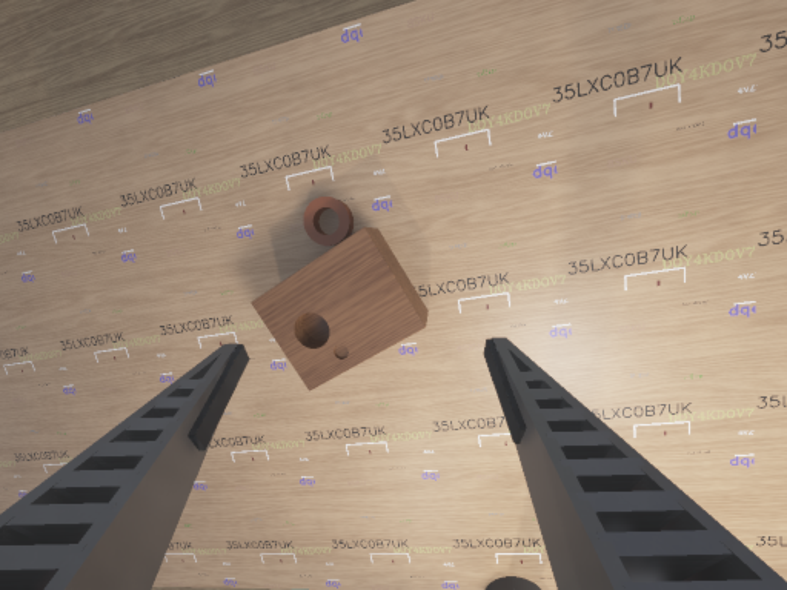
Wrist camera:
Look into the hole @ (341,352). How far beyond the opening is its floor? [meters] 0.005 m
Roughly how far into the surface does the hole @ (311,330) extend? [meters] 0.025 m
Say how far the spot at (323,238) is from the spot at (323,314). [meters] 0.095 m
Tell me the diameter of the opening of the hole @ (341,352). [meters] 0.017 m
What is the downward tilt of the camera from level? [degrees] 76 degrees
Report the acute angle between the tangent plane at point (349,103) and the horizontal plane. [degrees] 0 degrees
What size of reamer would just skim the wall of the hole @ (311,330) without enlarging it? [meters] 0.040 m
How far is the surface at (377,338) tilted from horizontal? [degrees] 0 degrees
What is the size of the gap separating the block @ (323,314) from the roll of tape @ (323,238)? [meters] 0.009 m
